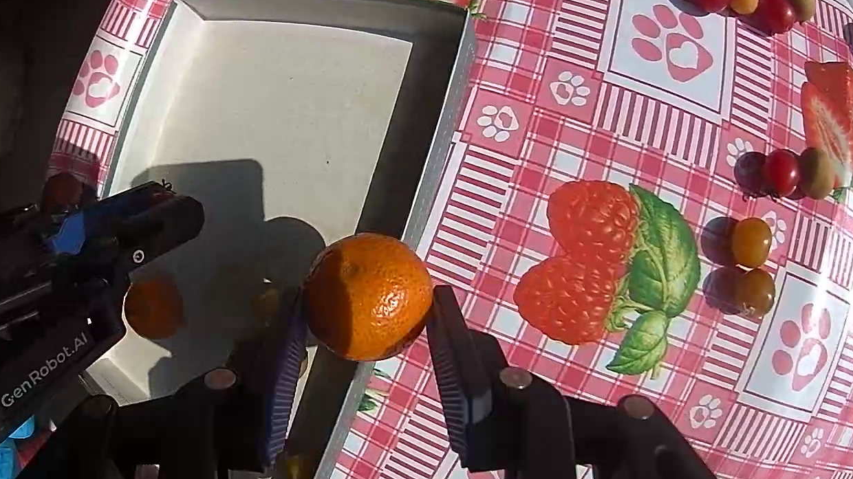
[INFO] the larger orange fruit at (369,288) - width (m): 0.035
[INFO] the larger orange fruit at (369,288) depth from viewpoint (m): 0.108
